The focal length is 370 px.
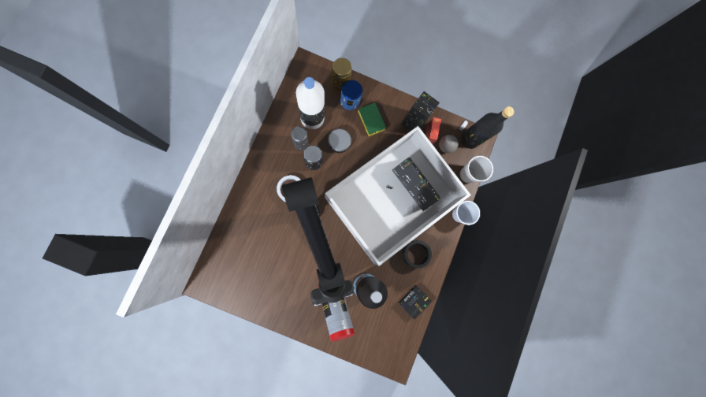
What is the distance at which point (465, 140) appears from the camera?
1396 millimetres

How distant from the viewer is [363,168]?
4.189ft

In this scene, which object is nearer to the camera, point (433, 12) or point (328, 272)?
point (328, 272)

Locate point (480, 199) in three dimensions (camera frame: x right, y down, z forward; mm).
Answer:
(719, 7, 2103)

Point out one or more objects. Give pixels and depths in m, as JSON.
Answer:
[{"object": "box", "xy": [416, 183], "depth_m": 1.307}, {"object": "sponge", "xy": [372, 119], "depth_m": 1.384}, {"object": "bottle", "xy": [485, 128], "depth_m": 1.236}, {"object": "can", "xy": [339, 140], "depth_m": 1.355}]

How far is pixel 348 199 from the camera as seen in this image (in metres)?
1.363

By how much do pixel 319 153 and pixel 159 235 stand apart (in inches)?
21.47

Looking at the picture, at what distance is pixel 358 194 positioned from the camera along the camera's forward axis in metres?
1.368

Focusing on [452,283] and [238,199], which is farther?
[452,283]

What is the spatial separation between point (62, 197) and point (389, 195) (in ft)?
6.414

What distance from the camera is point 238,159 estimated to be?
1278 mm

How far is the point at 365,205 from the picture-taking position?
1.365 m

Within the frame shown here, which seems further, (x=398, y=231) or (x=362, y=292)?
(x=398, y=231)

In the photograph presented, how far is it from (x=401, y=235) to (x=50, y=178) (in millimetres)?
2086

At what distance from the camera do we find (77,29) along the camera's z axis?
7.421ft

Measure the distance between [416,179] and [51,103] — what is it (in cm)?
224.4

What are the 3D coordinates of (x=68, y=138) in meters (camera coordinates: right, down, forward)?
(-1.663, -0.353, 2.179)

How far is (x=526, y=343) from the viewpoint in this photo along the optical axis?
2239 mm
